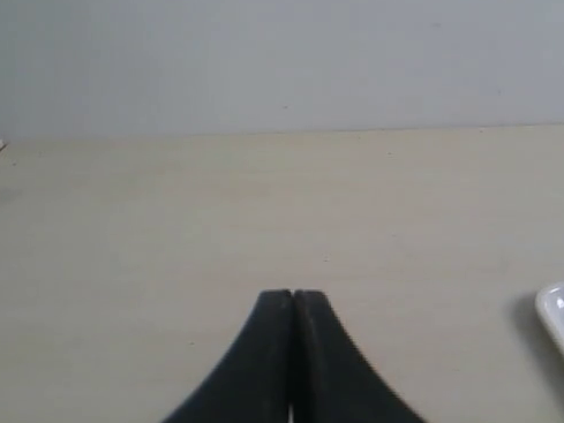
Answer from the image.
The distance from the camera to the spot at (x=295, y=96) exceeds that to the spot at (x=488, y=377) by 30.6 cm.
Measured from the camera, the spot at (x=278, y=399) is 7.9 cm away.
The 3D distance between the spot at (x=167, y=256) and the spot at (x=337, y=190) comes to 17.7 cm.
